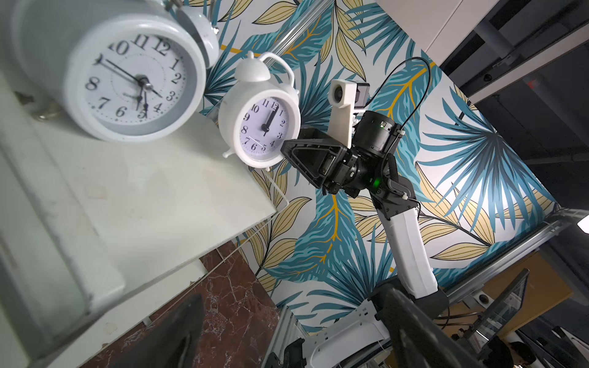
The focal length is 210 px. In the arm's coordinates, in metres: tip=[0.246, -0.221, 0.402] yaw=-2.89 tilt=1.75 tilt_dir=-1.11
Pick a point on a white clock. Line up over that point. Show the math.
White clock: at (258, 110)
Going straight down, the gripper lands: below the picture
Gap right in the picture ~ -0.098 m
Gap up in the picture ~ 0.147 m
Picture right, in the arm's axes = (cos(yaw), sin(yaw)) = (cos(-2.89), sin(-2.89)) = (-0.969, -0.249)
Picture up, in the arm's axes = (-sin(yaw), cos(yaw)) = (0.249, -0.969)
Move = gap right * picture right + gap up * picture up = -0.098 * (-0.969, -0.249) + 0.147 * (0.249, -0.969) = (0.132, -0.118) m
Target = tip + move = (0.246, -0.221) + (0.132, -0.118) = (0.378, -0.339) m
Length of the move = sqrt(0.132**2 + (-0.118)**2) = 0.177 m
Already lined up (within 0.02 m)? 0.177 >= 0.02, so no
